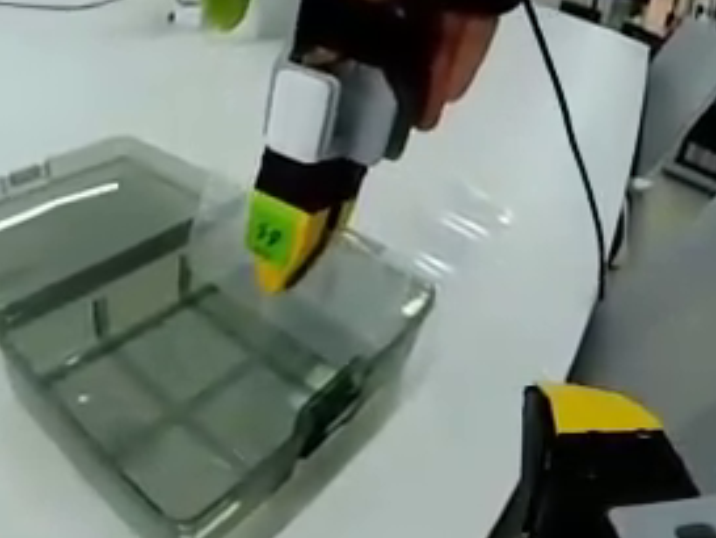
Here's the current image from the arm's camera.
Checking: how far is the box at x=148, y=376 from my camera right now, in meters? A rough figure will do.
0.24 m
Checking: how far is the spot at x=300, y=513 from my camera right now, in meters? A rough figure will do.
0.21 m
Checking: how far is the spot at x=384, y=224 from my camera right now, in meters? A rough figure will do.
0.39 m
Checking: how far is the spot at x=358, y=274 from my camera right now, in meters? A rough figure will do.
0.28 m
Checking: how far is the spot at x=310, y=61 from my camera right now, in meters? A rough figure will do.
0.18 m
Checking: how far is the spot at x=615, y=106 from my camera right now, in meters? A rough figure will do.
0.79 m
